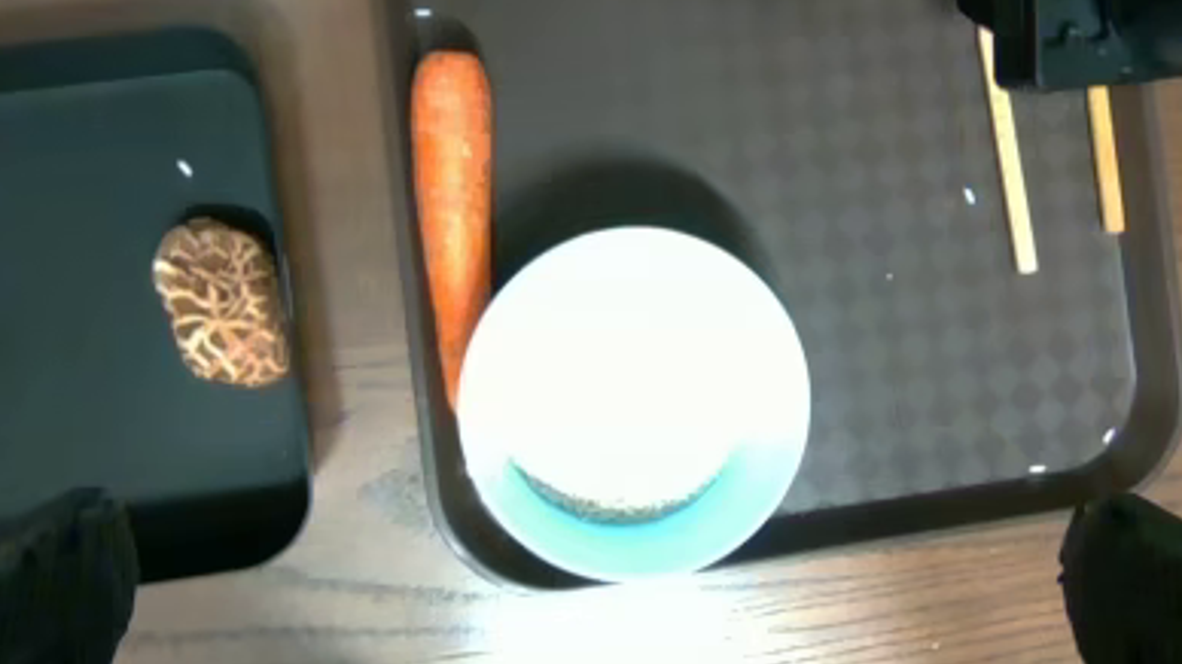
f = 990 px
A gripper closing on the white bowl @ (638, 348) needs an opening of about 12 centimeters.
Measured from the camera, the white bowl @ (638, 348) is 37 centimeters away.
